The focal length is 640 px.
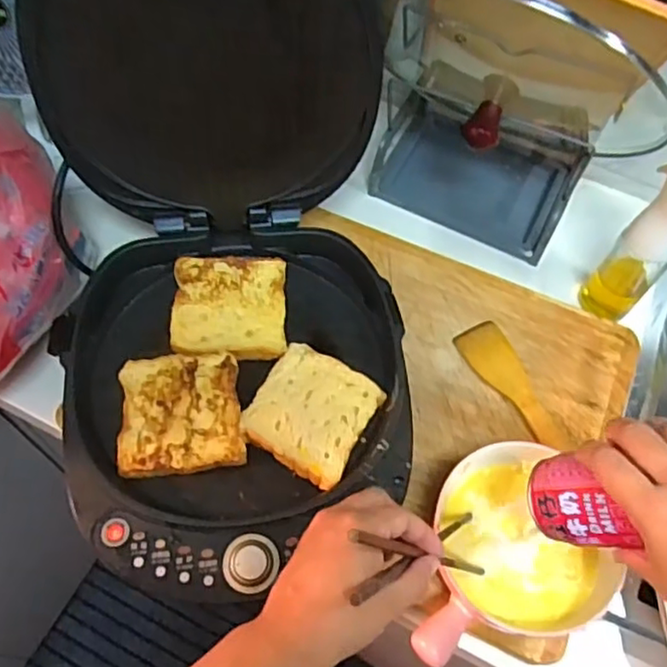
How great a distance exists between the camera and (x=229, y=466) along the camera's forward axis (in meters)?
0.538

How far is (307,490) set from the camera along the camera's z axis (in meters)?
0.534

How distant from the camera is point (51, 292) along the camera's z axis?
0.606 meters

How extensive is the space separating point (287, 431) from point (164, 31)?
0.330 metres

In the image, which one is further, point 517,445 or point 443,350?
point 443,350

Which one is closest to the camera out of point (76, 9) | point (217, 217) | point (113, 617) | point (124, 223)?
point (76, 9)

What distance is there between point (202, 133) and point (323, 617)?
40.5 centimetres

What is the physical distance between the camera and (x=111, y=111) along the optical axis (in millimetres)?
524

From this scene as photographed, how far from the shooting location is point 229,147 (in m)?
0.572

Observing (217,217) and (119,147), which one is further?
(217,217)

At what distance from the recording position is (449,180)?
0.825 metres

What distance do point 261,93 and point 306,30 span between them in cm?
6.3

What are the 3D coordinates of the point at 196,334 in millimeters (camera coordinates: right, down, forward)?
(-125, 1, 586)

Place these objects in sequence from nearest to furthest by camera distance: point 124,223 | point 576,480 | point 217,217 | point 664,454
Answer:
1. point 664,454
2. point 576,480
3. point 217,217
4. point 124,223

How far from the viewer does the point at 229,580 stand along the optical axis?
47.4 centimetres

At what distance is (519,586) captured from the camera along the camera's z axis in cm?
52.0

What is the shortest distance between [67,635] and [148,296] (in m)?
0.933

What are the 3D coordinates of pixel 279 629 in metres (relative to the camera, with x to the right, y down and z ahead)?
(-0.029, 0.159, 0.345)

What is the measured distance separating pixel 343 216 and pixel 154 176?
9.47 inches

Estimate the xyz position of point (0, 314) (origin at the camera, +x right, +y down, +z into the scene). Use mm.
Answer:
(-279, -16, 535)

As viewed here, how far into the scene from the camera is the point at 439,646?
48.4 centimetres

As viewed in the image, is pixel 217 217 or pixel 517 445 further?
pixel 217 217

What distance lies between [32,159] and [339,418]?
0.359 metres
